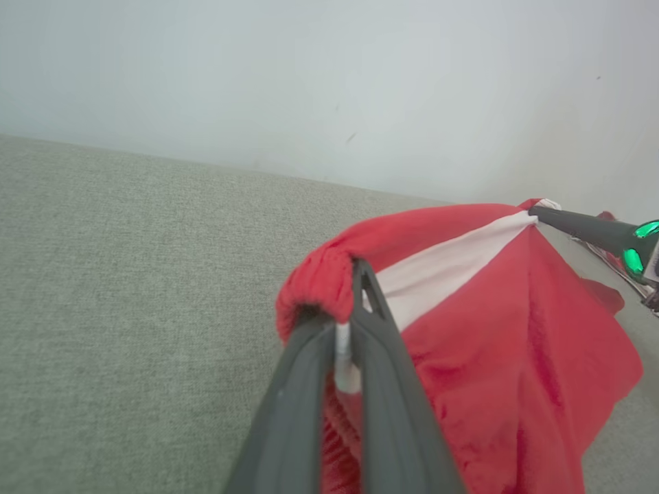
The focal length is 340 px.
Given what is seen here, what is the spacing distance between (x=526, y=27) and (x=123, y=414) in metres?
0.589

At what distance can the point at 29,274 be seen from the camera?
152 mm

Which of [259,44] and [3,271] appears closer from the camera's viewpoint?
[3,271]

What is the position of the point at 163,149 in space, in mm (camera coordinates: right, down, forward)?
(-208, -122, 425)

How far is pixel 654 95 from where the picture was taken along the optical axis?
1.843 feet

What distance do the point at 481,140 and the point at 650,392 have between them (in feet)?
1.339

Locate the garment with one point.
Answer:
(517, 330)

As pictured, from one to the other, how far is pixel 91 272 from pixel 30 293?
26mm

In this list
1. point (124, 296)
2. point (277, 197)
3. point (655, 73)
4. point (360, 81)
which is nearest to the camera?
point (124, 296)

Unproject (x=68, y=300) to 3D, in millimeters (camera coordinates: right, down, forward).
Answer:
(-118, 24, 149)

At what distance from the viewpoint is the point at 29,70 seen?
1.117 feet

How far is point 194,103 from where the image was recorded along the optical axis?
402 mm

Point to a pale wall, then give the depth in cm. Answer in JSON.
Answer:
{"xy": [311, 83], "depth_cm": 42.0}

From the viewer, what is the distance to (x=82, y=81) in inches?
14.14

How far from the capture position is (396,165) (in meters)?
0.526

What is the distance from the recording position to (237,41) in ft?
1.228

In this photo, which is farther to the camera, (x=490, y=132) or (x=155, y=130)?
(x=490, y=132)

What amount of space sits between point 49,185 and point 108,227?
0.171 feet

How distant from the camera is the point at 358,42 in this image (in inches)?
15.90
